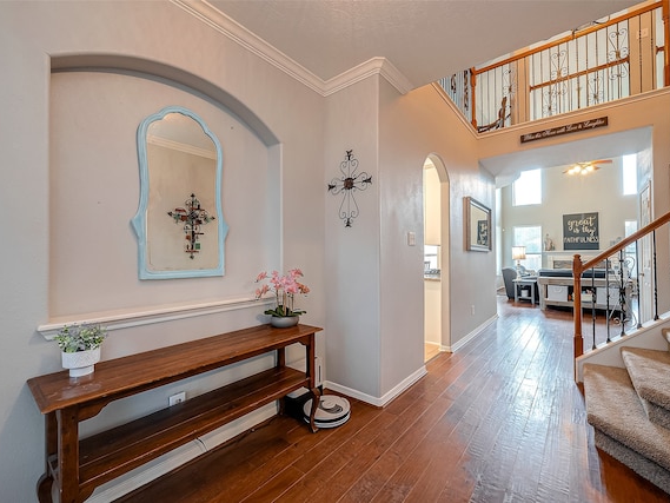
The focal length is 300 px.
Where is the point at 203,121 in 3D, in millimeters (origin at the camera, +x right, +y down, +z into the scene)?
(-862, -852, 1979)

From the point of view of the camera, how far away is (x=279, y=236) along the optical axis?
2.31m

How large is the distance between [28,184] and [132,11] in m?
1.06

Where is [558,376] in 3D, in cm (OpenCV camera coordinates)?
(219, 122, 284)

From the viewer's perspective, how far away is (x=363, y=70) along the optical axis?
2.41m

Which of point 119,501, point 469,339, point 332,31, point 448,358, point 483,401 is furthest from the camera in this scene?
point 469,339

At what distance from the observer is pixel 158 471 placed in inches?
65.7

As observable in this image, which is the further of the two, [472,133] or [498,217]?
[498,217]

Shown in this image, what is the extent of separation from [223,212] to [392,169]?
1.43 metres

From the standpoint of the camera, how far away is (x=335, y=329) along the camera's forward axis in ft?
8.61

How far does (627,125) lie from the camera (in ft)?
11.5

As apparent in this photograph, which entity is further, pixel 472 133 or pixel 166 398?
pixel 472 133

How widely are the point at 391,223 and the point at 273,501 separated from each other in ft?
6.51

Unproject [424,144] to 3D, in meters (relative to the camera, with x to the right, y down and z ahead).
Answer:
(0.94, -1.12, 3.09)

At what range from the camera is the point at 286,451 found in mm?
1859

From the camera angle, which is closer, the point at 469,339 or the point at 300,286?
the point at 300,286

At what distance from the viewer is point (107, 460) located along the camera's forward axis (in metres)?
1.28

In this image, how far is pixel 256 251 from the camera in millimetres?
2297

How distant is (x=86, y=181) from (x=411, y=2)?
2088 mm

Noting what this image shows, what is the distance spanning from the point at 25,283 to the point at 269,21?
6.54 ft

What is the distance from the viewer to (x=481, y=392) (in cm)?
257

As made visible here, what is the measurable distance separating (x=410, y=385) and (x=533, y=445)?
3.41 feet

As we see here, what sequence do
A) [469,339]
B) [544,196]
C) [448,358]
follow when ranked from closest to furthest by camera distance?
[448,358] < [469,339] < [544,196]
